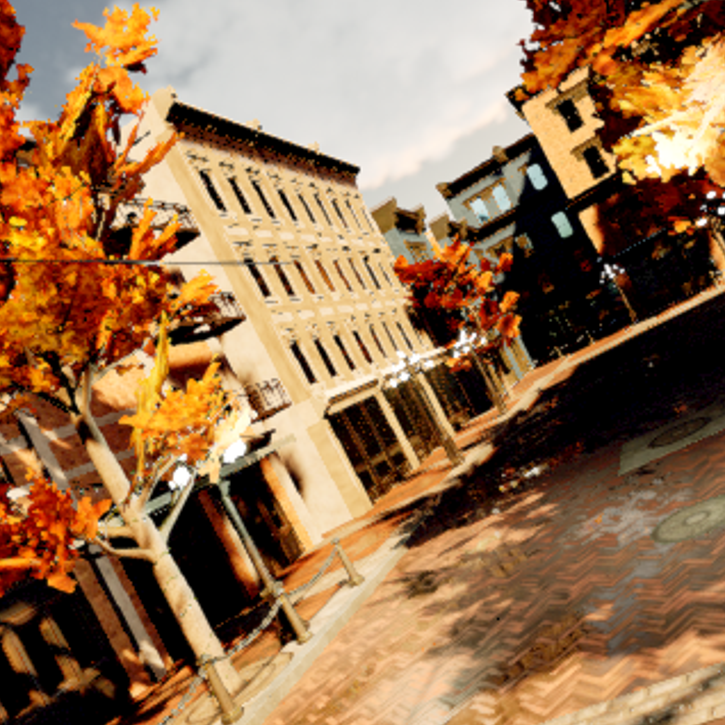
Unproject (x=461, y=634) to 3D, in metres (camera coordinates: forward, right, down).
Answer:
(7.92, 1.12, 3.02)

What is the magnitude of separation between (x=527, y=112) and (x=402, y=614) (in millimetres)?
37261

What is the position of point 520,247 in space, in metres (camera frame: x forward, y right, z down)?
(54.00, 12.06, -8.54)

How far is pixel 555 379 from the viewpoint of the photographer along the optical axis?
3354 centimetres

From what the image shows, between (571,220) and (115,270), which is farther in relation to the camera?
(571,220)

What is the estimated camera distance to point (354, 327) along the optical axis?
2747 centimetres

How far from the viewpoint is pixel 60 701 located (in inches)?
485

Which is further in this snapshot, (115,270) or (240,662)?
(240,662)

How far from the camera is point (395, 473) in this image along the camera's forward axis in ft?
80.3

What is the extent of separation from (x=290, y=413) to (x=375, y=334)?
8117 mm

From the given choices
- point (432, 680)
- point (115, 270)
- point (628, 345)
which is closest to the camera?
point (432, 680)

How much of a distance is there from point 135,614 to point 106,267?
25.1ft

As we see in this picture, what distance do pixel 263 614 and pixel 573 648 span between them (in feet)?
30.8

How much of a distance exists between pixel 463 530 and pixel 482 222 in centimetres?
4468

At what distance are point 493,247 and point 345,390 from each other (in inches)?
1347

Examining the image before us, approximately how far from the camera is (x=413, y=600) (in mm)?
10247

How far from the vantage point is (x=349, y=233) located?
32376mm

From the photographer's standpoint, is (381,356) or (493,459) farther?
(381,356)

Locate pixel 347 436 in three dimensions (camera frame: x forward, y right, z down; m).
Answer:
(22.89, -0.37, 2.36)

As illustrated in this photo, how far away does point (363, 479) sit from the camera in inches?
884

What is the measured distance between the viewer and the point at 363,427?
2415cm

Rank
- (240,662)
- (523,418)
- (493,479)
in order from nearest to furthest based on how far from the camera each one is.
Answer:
(240,662)
(493,479)
(523,418)

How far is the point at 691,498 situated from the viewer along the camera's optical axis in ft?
26.8
